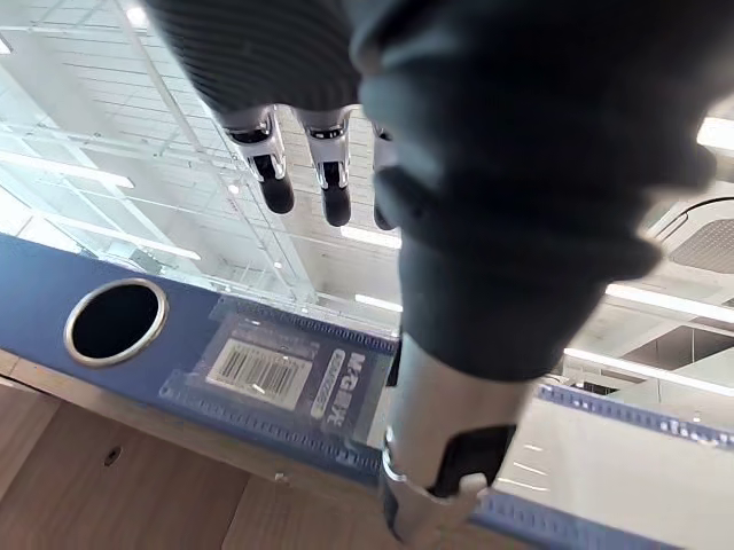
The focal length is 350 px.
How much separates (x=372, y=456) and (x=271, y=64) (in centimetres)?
8.9

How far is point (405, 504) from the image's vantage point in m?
0.078

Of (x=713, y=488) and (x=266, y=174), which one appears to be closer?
(x=713, y=488)

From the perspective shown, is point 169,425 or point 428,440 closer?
point 428,440

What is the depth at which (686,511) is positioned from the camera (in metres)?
0.077

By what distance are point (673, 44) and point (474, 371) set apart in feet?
0.148

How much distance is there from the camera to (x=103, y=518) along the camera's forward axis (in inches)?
9.40

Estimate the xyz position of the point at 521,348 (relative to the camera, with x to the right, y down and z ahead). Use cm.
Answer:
(2.2, 1.0, 5.3)

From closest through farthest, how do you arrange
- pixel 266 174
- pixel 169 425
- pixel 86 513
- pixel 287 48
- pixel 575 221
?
pixel 575 221 → pixel 287 48 → pixel 169 425 → pixel 266 174 → pixel 86 513

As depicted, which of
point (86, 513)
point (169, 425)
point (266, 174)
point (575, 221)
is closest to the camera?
point (575, 221)

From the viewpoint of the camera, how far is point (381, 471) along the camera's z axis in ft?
0.264

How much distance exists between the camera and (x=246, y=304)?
0.115m

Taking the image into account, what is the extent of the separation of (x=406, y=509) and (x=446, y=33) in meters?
0.088

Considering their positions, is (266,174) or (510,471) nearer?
(510,471)

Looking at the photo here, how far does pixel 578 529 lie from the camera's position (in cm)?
7.9

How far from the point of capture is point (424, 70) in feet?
0.141

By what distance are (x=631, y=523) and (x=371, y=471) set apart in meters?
0.059

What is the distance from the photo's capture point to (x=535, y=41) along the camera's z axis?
0.125ft

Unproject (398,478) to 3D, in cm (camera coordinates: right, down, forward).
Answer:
(0.4, 4.1, 7.5)

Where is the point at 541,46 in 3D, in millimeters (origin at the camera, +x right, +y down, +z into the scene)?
(18, -26, 38)

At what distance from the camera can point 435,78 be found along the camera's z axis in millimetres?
43

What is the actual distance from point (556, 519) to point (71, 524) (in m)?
0.290

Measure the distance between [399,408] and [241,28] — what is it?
0.237 ft
